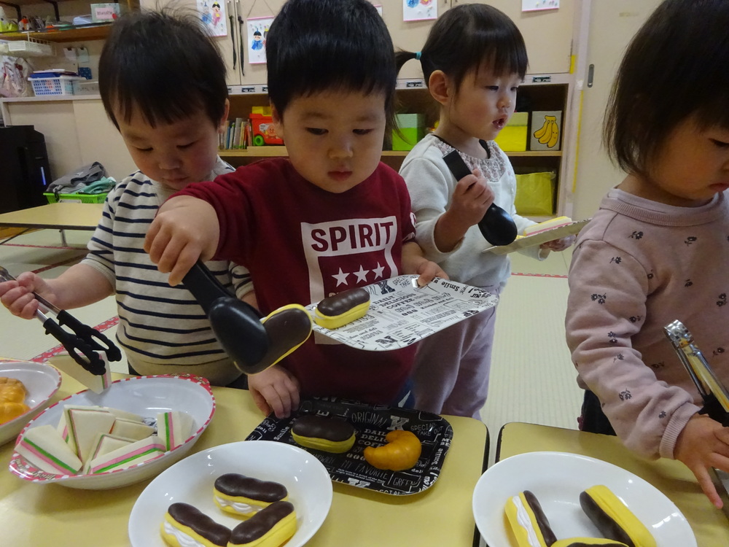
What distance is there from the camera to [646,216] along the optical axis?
1.84 ft

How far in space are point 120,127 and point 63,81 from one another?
3.35 meters

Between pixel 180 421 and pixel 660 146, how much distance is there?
1.90 feet

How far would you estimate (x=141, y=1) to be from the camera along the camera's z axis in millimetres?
2898

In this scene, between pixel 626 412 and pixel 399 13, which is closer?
pixel 626 412

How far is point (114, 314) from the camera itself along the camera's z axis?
6.48 ft

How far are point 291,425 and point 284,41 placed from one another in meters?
0.43

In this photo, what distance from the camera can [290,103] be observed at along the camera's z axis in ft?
1.82

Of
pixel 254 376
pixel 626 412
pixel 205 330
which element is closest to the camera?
pixel 626 412

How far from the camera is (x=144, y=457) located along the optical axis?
19.0 inches

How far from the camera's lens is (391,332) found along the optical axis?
1.65ft

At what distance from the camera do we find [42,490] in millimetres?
478

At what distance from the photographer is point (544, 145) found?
245cm

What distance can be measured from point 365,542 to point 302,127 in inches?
16.3

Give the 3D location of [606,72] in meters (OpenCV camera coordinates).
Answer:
(1.19, -0.99, 2.46)

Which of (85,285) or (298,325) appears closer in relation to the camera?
(298,325)

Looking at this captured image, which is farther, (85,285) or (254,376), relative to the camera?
(85,285)

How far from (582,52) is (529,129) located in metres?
0.39

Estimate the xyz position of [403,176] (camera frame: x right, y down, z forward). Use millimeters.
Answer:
(72, -178, 919)

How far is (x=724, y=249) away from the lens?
0.56 meters

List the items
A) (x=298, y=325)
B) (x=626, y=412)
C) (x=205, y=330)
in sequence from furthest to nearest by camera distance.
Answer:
(x=205, y=330) → (x=626, y=412) → (x=298, y=325)

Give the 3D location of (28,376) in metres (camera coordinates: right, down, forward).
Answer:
(-0.45, 0.14, 0.66)
